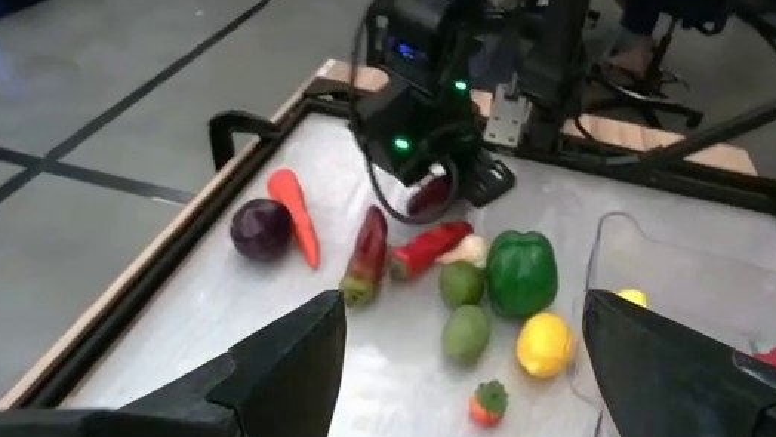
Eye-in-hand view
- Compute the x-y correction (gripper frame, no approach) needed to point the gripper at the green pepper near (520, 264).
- 0.085 meters to the right, 0.134 meters down
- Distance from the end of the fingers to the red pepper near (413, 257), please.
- 0.408 meters
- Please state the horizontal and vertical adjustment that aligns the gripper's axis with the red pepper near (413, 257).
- 0.019 meters to the left, 0.146 meters down
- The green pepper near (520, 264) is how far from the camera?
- 0.467 meters
